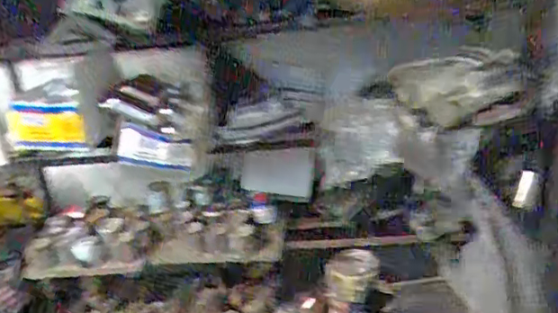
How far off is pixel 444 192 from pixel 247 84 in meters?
0.615

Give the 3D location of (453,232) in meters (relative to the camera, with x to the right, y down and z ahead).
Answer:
(0.484, 0.211, 1.586)

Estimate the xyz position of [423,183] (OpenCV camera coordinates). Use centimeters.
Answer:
(39.2, 7.5, 155.0)

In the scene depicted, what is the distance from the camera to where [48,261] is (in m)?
1.713

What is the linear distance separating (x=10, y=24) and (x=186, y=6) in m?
0.589

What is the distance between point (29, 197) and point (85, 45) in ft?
1.722

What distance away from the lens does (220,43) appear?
4.276 feet

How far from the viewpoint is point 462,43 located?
1.424 m

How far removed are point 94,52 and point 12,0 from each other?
27.6 cm

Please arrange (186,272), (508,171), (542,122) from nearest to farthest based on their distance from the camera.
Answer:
(542,122), (508,171), (186,272)

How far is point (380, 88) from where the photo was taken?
1530 millimetres

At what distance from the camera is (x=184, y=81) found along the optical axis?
1.532 meters

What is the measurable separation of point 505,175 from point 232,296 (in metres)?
0.914

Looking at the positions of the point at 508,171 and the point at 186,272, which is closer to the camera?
the point at 508,171

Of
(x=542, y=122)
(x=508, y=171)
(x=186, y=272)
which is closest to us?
(x=542, y=122)

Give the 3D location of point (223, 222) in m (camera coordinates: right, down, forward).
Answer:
(-0.165, 0.197, 1.699)

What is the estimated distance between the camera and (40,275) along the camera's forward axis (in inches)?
68.44

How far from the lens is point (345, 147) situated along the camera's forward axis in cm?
151.6

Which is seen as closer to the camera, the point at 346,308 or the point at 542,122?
the point at 542,122

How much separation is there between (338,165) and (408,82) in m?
0.288

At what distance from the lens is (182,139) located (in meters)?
1.449

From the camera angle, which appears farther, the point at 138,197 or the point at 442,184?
the point at 138,197

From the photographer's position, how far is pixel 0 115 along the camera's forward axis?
1563 millimetres
